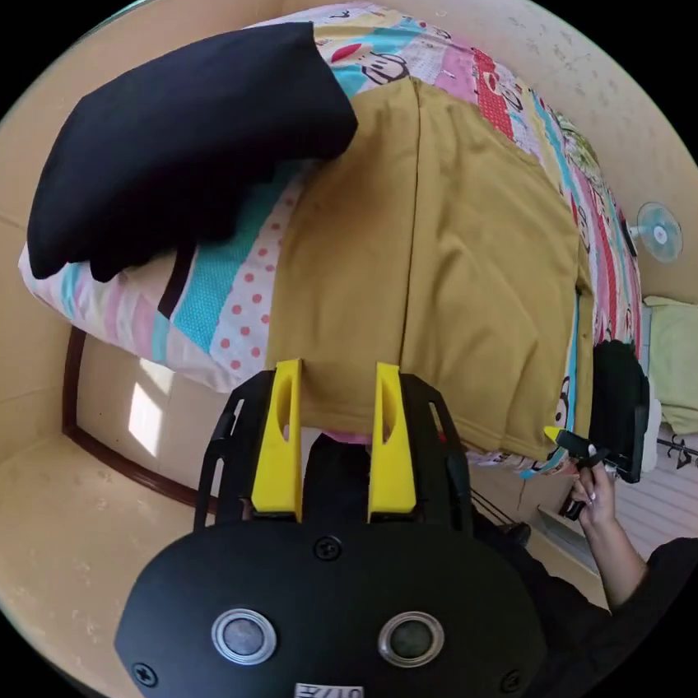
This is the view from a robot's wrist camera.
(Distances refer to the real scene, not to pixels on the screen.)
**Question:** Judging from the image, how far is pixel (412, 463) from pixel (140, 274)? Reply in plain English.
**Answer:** A straight line from pixel (412, 463) to pixel (140, 274) would be 260 mm long.

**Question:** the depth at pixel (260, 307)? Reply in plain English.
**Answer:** Pixel (260, 307) is at a depth of 189 mm.

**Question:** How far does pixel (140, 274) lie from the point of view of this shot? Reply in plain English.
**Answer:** The distance between the lens and pixel (140, 274) is 159 mm.

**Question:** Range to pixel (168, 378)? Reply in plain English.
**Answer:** In camera coordinates, pixel (168, 378) has a depth of 688 mm.

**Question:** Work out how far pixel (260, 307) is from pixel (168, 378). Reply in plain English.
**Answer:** The actual distance between pixel (260, 307) and pixel (168, 378) is close to 779 mm.

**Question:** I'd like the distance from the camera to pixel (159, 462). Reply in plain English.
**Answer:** The scene depth at pixel (159, 462) is 675 mm.

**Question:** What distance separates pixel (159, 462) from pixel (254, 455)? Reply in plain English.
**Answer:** The straight-line distance between pixel (159, 462) and pixel (254, 455) is 1037 mm.

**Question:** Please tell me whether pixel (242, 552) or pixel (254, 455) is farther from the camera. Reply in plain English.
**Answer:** Depth comparison of pixel (242, 552) and pixel (254, 455): the farther is pixel (254, 455).

